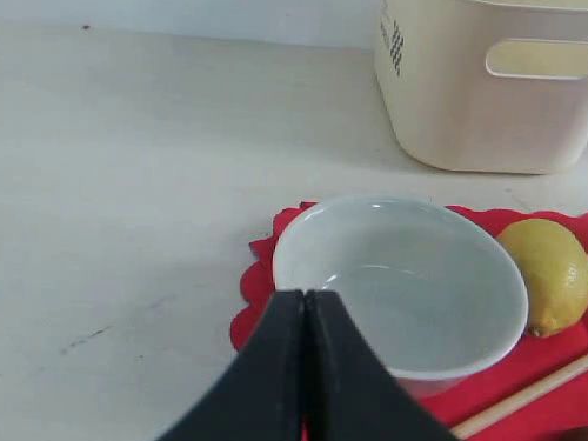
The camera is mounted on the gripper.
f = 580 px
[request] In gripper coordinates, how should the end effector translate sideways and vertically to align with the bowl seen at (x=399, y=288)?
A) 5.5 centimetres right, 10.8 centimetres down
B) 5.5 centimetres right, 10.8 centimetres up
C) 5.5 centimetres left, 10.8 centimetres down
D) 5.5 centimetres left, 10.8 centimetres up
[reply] A
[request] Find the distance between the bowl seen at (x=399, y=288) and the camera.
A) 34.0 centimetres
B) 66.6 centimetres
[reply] A
